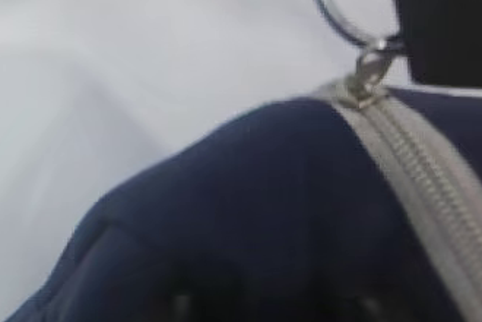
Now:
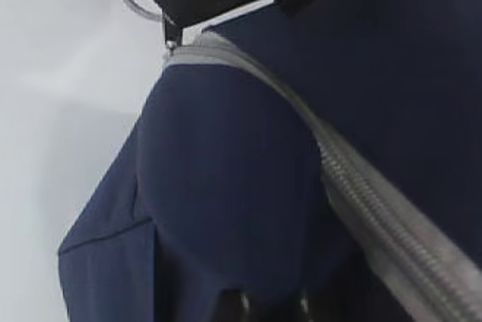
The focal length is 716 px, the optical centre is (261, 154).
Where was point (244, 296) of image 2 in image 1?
on the gripper
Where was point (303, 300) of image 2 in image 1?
on the gripper
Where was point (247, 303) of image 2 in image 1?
on the gripper
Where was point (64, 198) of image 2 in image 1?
out of view
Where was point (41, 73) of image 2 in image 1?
out of view
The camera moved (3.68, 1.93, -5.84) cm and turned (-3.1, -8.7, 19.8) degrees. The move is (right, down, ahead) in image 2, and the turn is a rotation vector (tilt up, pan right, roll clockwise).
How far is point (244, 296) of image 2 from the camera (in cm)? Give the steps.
In image 1: it moves with the camera, so can't triangulate
Depth ≈ 11.4 cm
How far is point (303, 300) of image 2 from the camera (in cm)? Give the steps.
In image 1: it moves with the camera, so can't triangulate
Depth ≈ 10.7 cm
